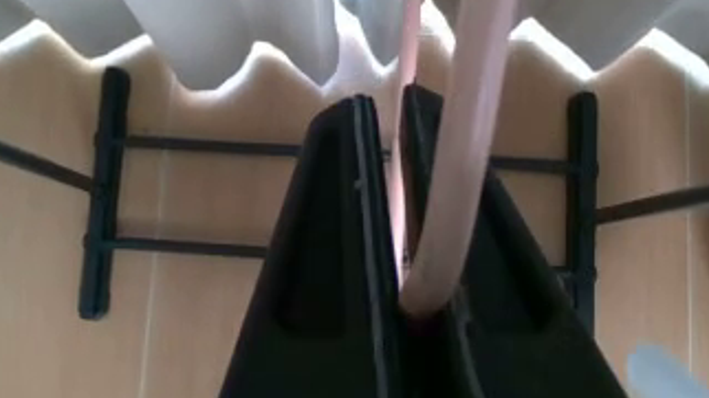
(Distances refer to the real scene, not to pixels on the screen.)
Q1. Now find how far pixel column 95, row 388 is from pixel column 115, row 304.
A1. roughly 13.1 cm

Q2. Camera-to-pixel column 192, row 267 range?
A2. roughly 114.6 cm

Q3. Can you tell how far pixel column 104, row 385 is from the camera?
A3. roughly 112.6 cm

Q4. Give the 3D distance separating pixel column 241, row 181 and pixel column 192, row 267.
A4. roughly 15.7 cm

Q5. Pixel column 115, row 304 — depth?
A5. roughly 114.0 cm

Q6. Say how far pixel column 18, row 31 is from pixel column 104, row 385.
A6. roughly 61.5 cm

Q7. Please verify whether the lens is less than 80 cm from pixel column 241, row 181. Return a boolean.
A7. false

